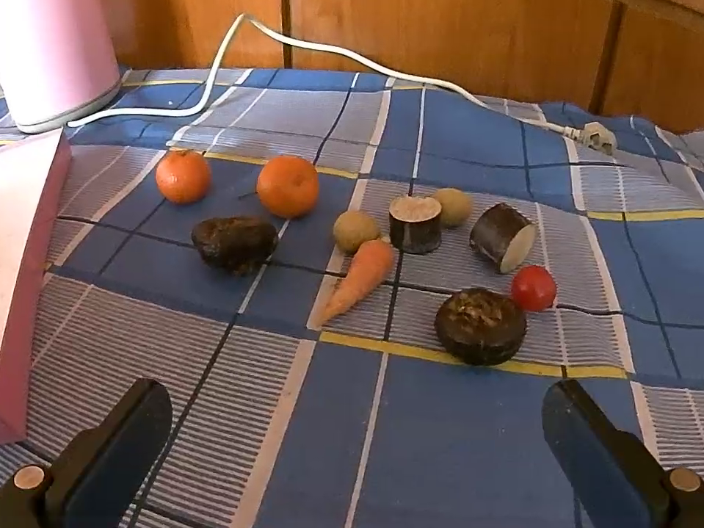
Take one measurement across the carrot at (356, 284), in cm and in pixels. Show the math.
Real size ≈ 5.3 cm
Edges: (333, 318), (387, 241)
Size in the image = √((387 − 333)² + (318 − 241)²) = 94 px
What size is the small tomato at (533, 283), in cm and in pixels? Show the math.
Real size ≈ 2.6 cm
Edges: (533, 264), (533, 312)
Size in the image = 312 − 264 = 48 px
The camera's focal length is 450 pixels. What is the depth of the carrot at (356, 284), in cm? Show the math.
Depth = focal length × real size / size in the image = 450 × 5.3 / 94 = 25.4 cm
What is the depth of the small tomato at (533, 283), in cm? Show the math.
Depth = focal length × real size / size in the image = 450 × 2.6 / 48 = 24.4 cm
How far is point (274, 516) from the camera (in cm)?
14.7
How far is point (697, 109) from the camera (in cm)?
44.7
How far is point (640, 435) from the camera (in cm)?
17.3
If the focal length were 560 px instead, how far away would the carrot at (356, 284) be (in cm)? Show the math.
Depth = focal length × real size / size in the image = 560 × 5.3 / 94 = 31.6 cm
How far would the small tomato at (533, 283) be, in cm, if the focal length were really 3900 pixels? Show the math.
Depth = focal length × real size / size in the image = 3900 × 2.6 / 48 = 211.2 cm
